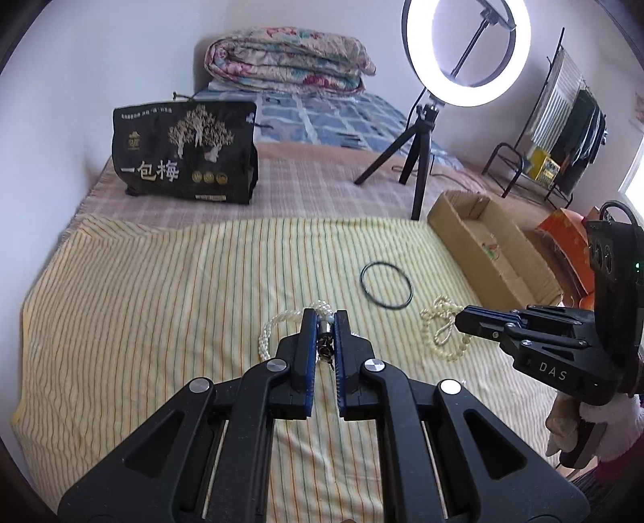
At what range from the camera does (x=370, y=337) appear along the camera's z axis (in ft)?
0.803

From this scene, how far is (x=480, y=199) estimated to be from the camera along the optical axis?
16.39 inches

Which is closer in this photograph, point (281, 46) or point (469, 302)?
point (469, 302)

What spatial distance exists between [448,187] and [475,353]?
1.393 feet

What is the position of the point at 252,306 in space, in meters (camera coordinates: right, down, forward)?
(-0.071, 0.053, 0.239)

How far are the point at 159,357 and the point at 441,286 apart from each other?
1.133ft

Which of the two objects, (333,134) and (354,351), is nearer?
(354,351)

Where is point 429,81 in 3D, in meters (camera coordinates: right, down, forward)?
(0.144, -0.234, 0.253)

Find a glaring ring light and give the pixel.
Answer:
[467, 52]

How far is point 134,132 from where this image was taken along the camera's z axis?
0.800 feet

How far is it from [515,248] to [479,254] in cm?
17.4

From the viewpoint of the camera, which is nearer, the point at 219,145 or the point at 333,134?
the point at 219,145

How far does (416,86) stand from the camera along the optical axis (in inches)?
53.62

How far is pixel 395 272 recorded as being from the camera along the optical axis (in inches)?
12.39

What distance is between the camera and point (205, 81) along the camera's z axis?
81.9cm

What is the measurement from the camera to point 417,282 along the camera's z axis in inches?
12.24

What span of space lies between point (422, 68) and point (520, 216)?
1818 mm

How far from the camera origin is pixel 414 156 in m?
0.416
